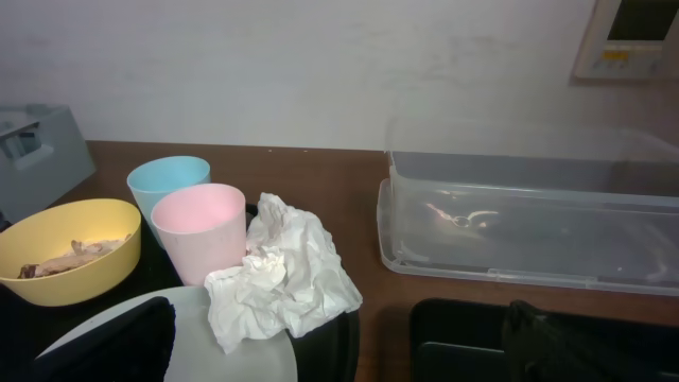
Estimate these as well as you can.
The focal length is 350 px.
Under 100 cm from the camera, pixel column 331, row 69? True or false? True.
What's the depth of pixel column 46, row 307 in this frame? Estimated at 30.1 cm.
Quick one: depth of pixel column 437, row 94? Roughly 57.0 cm from the viewpoint.
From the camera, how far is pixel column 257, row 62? I'd say 56.3 cm.
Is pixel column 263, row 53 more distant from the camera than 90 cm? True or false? False.
